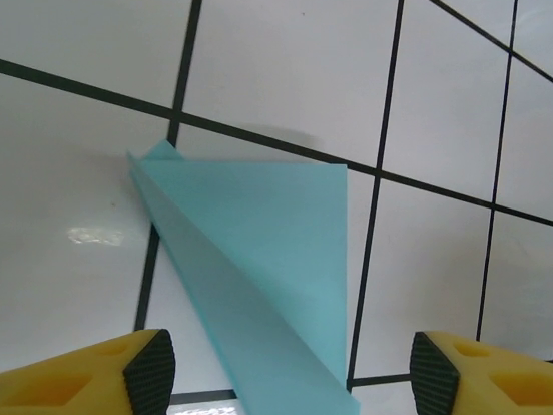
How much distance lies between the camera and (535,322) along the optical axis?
0.271 m

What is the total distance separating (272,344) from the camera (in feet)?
0.538

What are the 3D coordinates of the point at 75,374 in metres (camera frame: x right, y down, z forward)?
(-0.037, 0.030, 0.073)

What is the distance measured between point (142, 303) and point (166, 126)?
0.202ft

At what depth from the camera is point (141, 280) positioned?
0.449 feet

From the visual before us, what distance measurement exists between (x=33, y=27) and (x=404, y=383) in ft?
0.718

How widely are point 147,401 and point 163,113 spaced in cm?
9.4

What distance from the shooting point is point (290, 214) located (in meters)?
0.166

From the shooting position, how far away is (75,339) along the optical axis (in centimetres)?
12.7

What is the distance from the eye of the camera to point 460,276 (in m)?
0.226

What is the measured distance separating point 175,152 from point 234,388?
0.307ft

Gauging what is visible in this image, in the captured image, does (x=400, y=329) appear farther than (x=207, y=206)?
Yes

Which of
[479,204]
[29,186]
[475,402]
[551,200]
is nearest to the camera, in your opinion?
[475,402]

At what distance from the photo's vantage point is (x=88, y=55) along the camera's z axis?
12.7 cm

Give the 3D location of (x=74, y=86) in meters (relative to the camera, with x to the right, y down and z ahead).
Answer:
(-0.063, -0.038, 0.125)

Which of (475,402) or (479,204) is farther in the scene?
(479,204)

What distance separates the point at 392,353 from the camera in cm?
20.0

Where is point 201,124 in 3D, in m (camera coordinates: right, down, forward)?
(-0.027, -0.030, 0.146)

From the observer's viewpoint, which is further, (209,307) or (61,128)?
(209,307)

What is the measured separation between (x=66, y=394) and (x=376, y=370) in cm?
15.5

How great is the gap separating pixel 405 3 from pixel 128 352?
0.201 metres

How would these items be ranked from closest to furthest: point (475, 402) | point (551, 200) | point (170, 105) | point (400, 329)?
point (475, 402)
point (170, 105)
point (400, 329)
point (551, 200)

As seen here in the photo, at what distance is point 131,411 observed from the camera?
0.073 metres
